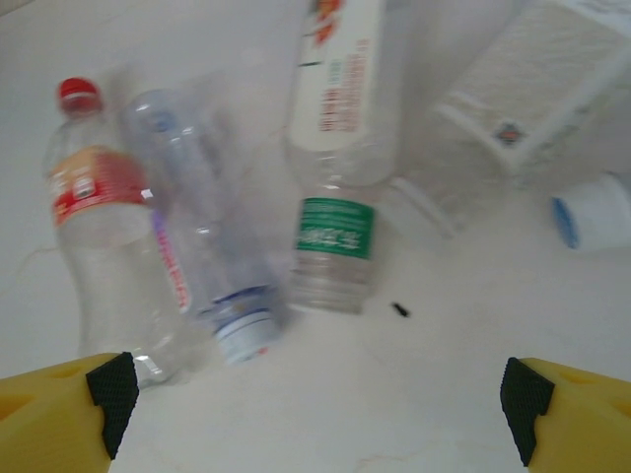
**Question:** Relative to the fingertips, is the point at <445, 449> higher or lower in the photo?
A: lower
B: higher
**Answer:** A: lower

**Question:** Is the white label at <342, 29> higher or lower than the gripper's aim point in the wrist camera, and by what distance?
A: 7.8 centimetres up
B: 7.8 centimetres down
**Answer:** A: 7.8 centimetres up

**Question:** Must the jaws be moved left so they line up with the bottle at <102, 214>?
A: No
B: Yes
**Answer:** B: Yes

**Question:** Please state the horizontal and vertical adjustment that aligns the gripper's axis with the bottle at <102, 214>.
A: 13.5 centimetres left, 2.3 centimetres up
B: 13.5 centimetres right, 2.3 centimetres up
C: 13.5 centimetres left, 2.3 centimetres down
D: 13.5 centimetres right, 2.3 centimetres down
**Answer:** C: 13.5 centimetres left, 2.3 centimetres down

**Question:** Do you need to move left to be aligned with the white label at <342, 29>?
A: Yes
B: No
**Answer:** B: No

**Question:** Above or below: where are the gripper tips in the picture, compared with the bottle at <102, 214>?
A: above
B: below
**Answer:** B: below

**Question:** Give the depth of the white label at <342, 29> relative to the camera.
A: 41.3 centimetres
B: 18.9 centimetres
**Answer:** B: 18.9 centimetres

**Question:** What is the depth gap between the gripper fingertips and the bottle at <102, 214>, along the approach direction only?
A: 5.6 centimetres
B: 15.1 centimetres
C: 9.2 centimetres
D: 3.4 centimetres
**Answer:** B: 15.1 centimetres

